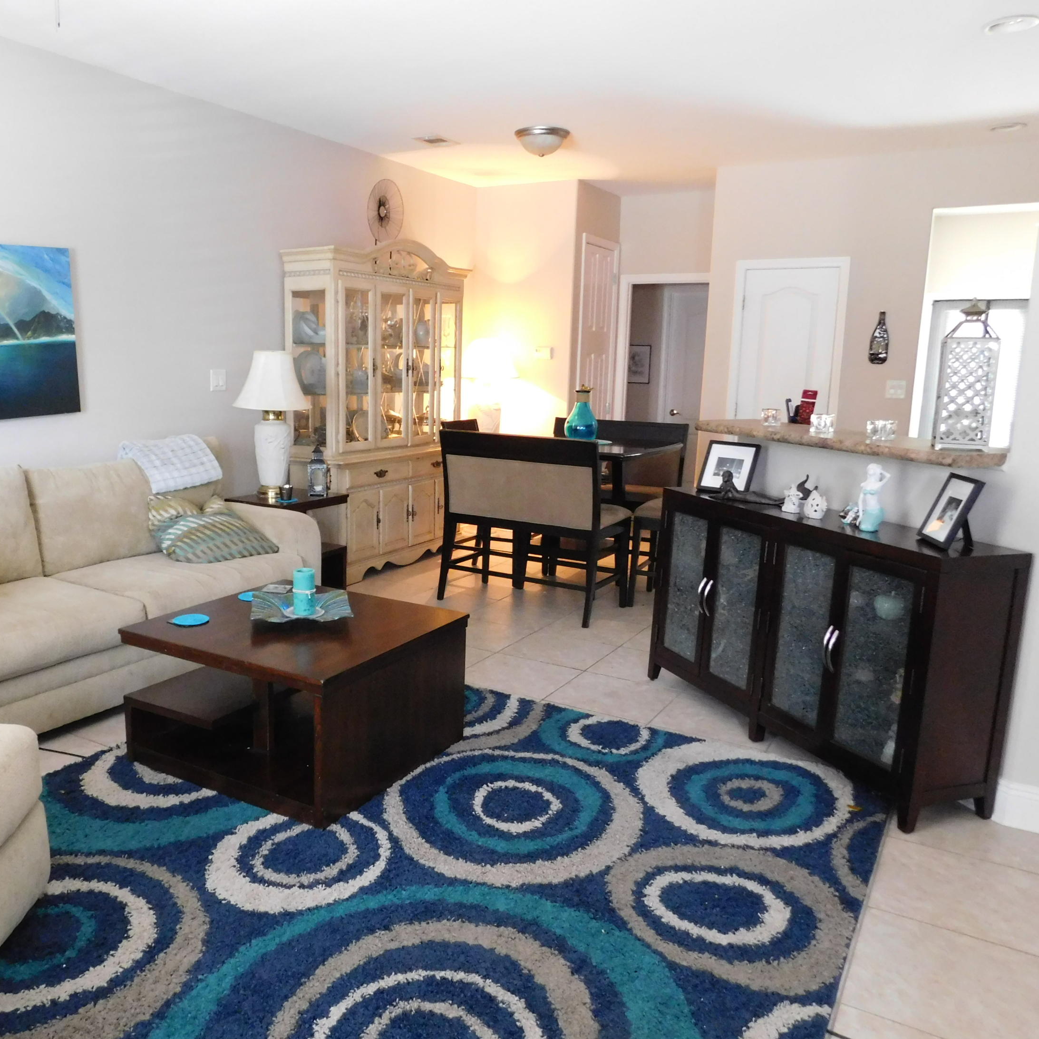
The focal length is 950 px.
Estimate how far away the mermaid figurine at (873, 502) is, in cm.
324.6
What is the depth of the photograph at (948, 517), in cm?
297.9
